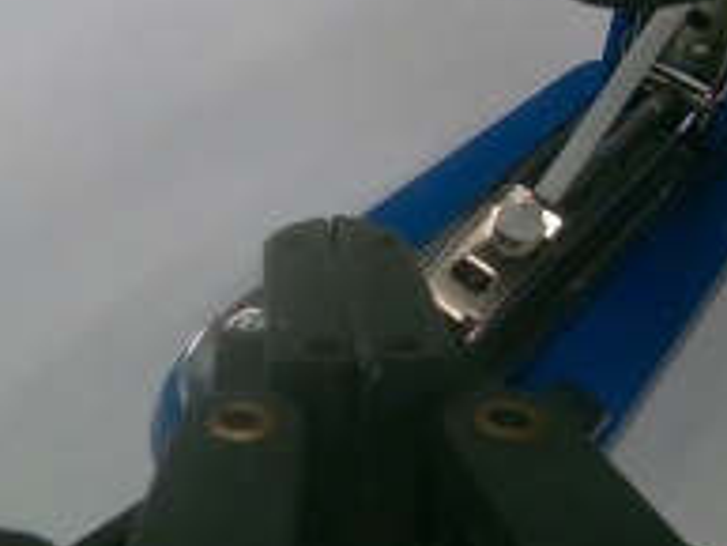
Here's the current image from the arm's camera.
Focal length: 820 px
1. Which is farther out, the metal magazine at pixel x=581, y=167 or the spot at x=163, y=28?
The spot at x=163, y=28 is further away.
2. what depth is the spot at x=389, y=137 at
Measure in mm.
About 179 mm.
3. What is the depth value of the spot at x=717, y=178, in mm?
Roughly 164 mm from the viewpoint.
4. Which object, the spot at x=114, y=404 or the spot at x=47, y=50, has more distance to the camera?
Probably the spot at x=47, y=50.
